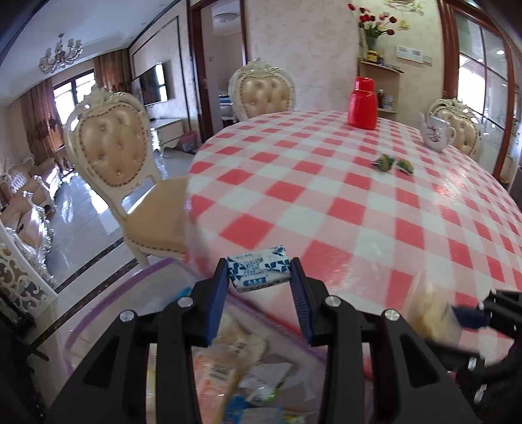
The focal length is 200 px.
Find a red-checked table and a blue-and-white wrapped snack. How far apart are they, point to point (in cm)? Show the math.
Red-checked table: pixel (342, 195), depth ≈ 33.2 cm
Blue-and-white wrapped snack: pixel (259, 272), depth ≈ 11.5 cm
Offset in the image plane ≈ 15.9 cm
Depth offset = 33.2 - 11.5 = 21.7 cm
Total distance = √(offset in the image plane² + depth offset²) = √(15.9² + 21.7²) = 26.9 cm
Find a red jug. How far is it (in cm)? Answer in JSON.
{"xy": [362, 102], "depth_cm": 66.2}
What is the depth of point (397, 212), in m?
0.288
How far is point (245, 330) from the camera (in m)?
0.243
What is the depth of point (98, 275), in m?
1.081
